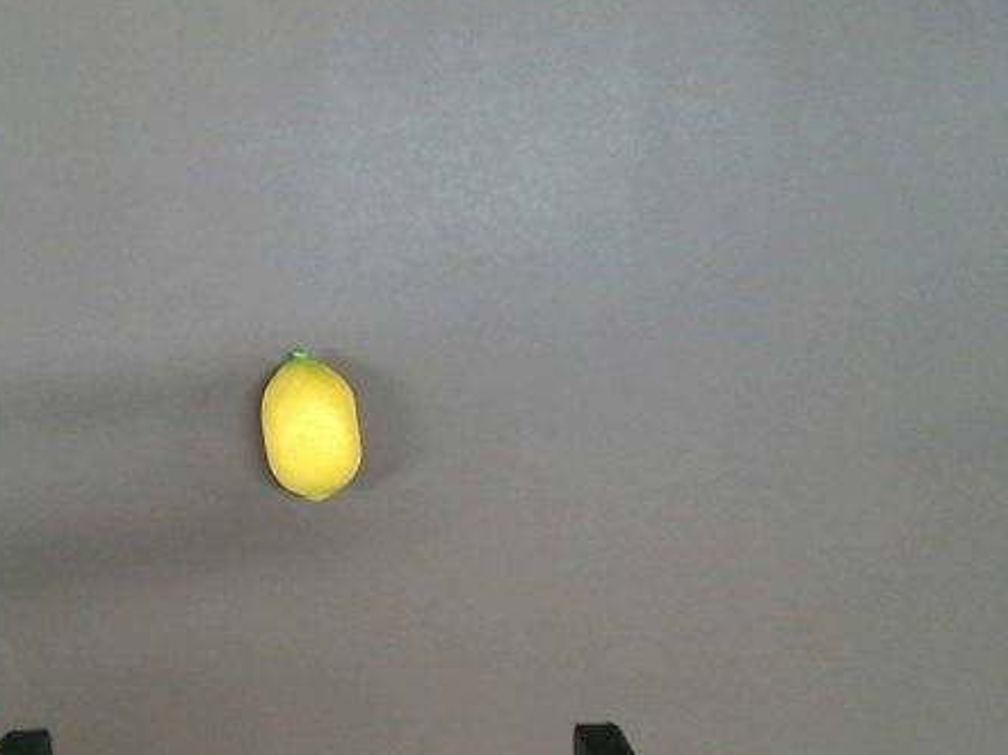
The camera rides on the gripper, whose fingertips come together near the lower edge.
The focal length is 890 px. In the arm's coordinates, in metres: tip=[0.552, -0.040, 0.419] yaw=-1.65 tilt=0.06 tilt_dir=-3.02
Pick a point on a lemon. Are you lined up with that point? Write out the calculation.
Lemon: pixel (311, 418)
Where the gripper would land: (343, 412)
Offset right in the picture ≈ -0.019 m
Offset up in the picture ≈ -0.003 m
Picture right, in the arm's axes = (cos(yaw), sin(yaw)) = (cos(-1.65), sin(-1.65)) = (-0.079, -0.997)
Picture up, in the arm's axes = (-sin(yaw), cos(yaw)) = (0.997, -0.079)
Move = offset right × picture right + offset up × picture up = -0.019 × (-0.079, -0.997) + (-0.003) × (0.997, -0.079) = (-0.001, 0.019) m
New position = tip + move = (0.552, -0.040) + (-0.001, 0.019) = (0.551, -0.021) m
Length of the move = √((-0.001)² + 0.019²) = 0.019 m
Lined up (within 0.02 m)? 0.019 < 0.02, so yes
